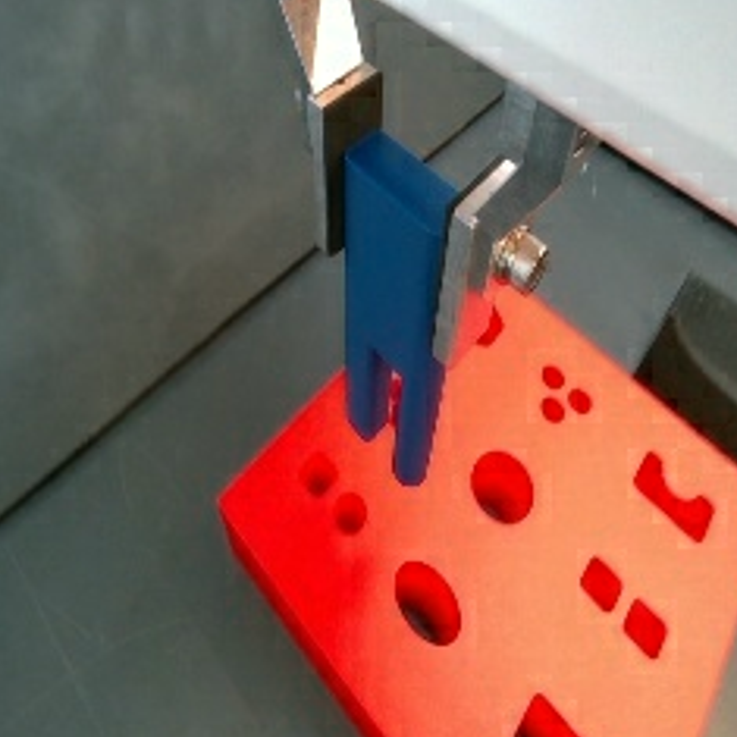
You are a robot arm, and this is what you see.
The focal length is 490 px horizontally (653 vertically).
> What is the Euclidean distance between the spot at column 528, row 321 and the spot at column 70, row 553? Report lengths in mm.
319 millimeters
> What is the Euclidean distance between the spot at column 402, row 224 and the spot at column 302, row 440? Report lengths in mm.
176 millimeters
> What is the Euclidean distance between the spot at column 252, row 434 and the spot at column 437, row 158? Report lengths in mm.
311 millimeters
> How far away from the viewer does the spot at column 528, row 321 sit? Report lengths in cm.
34.4 centimeters
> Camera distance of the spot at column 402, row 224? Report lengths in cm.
13.0 centimeters
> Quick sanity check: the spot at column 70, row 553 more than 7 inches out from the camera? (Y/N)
Y
